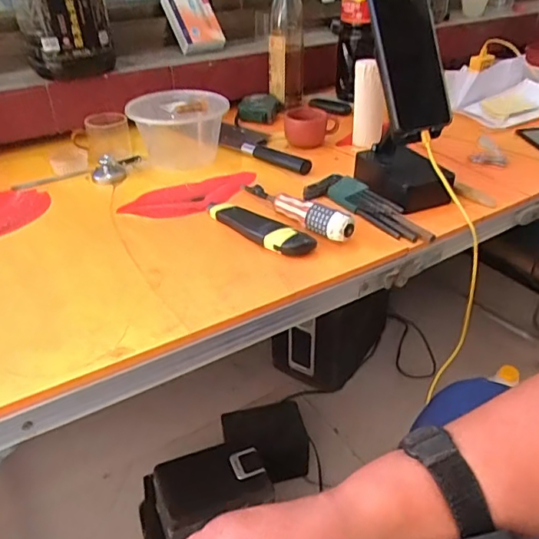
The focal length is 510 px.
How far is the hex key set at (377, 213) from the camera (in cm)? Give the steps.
Opposite edges: (312, 183), (435, 236)
Actual size parallel to the image plane ≈ 16.3 cm
Apparent size = √((435 - 312)² + (236 - 183)²) = 134 px
Depth = focal length × actual size / apparent size = 510 × 16.3 / 134 = 62.0 cm
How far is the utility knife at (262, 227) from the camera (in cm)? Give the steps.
Opposite edges: (208, 209), (312, 251)
Actual size parallel to the image plane ≈ 12.8 cm
Apparent size = √((312 - 208)² + (251 - 209)²) = 112 px
Depth = focal length × actual size / apparent size = 510 × 12.8 / 112 = 58.3 cm
